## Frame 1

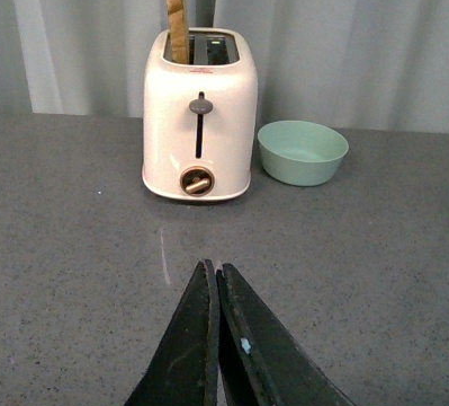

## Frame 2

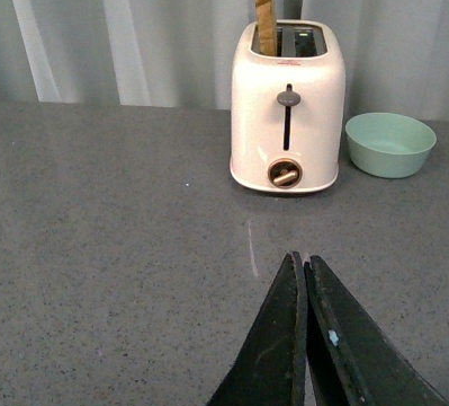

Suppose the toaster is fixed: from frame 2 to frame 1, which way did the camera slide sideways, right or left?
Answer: Right.
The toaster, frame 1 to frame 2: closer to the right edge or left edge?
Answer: Right edge.
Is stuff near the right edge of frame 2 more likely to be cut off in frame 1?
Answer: No.
